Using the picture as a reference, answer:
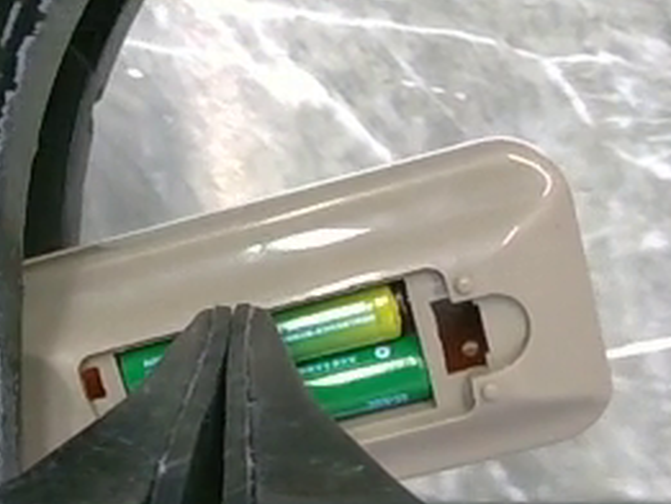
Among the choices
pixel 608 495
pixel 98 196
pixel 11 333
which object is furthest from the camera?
pixel 608 495

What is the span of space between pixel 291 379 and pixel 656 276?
0.29m

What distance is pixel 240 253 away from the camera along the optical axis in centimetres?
15.1

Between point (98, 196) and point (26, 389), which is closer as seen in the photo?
point (26, 389)

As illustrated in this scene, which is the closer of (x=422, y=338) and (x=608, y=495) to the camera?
(x=422, y=338)

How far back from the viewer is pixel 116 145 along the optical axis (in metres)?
0.34

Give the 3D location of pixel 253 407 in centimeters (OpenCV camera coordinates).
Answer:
(-0.8, 1.6, 10.3)

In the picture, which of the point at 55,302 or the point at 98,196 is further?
the point at 98,196

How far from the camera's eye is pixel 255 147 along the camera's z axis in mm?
355

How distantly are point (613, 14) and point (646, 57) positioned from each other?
0.02 meters

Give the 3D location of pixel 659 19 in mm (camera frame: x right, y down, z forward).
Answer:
(124, -89, 392)

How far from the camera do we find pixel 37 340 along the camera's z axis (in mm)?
151

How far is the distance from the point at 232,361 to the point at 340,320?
3.1 cm

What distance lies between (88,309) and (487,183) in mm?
62

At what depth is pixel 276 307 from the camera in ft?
0.49

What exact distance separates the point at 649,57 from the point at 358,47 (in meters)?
0.11

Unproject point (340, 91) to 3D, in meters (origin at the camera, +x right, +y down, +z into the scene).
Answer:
(0.001, -0.058, 0.363)

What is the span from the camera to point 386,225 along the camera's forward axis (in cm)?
15.0

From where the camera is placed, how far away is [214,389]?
11.4 cm

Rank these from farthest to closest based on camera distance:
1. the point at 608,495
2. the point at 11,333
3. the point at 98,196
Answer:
the point at 608,495 → the point at 98,196 → the point at 11,333

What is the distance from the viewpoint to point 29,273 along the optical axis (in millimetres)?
154

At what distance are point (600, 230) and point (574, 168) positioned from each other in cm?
2.4

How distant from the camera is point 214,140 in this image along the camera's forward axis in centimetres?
35.2
